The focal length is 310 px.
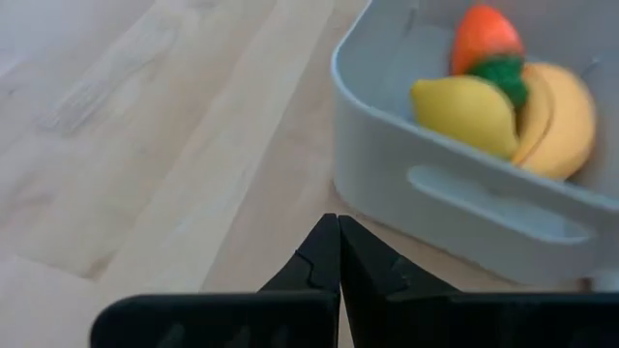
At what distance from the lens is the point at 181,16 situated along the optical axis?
0.805ft

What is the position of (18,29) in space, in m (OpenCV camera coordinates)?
(-0.217, -0.109, 0.230)

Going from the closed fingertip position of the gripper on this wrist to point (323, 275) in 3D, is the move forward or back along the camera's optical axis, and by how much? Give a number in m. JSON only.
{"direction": "back", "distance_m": 0.045}

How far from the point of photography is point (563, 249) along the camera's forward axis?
12.0cm

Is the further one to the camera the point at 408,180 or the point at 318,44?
the point at 318,44

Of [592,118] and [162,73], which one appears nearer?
[592,118]

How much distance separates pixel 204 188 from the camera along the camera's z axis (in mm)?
171

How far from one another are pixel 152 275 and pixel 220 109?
0.344 feet

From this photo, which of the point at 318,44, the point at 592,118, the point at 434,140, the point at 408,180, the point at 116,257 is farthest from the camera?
the point at 318,44

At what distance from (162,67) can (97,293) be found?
150mm

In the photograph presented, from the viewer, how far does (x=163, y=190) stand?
169 millimetres

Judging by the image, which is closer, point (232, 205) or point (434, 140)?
point (434, 140)

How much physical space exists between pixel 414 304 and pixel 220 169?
5.83 inches

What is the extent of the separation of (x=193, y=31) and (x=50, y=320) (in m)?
0.20

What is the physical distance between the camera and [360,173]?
137mm

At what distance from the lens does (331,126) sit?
0.20 meters

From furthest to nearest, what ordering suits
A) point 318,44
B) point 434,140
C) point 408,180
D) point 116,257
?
point 318,44, point 116,257, point 408,180, point 434,140

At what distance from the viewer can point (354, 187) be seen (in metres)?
0.15

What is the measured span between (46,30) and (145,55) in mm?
82

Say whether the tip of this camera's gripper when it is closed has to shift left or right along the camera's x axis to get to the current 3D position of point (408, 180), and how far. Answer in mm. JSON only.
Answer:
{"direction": "right", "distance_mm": 28}

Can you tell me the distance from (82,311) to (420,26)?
28.0 centimetres

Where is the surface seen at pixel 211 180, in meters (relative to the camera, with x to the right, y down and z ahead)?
(-0.056, 0.002, 0.174)

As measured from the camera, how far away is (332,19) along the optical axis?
25.0 centimetres

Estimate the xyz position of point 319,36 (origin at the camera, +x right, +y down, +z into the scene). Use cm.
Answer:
(0.6, -10.8, 23.9)

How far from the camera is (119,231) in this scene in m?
0.16

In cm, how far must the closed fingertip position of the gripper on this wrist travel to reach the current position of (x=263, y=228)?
6.2

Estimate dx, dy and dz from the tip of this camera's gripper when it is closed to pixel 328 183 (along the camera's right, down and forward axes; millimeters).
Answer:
(-1, -16, 66)
